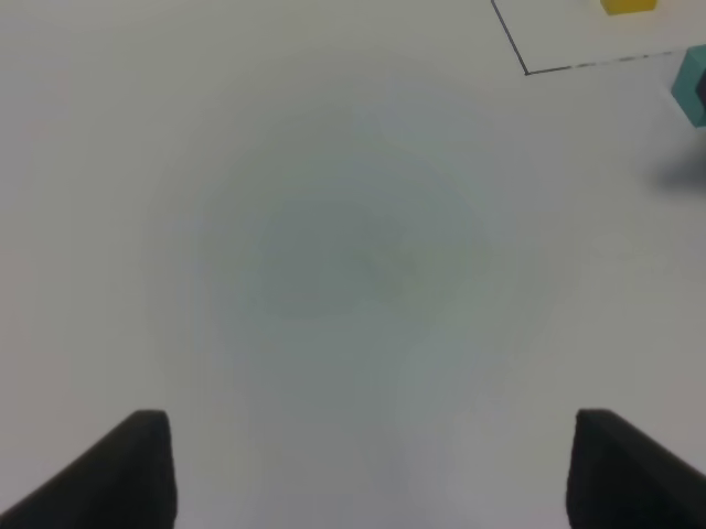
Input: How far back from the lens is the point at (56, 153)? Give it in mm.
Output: 465 mm
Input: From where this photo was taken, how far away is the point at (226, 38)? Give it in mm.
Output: 539 mm
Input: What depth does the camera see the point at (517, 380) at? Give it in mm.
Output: 372 mm
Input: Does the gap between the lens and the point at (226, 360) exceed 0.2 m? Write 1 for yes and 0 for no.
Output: 1
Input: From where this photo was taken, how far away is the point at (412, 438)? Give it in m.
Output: 0.353 m
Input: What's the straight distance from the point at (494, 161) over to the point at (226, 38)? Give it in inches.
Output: 9.5 in
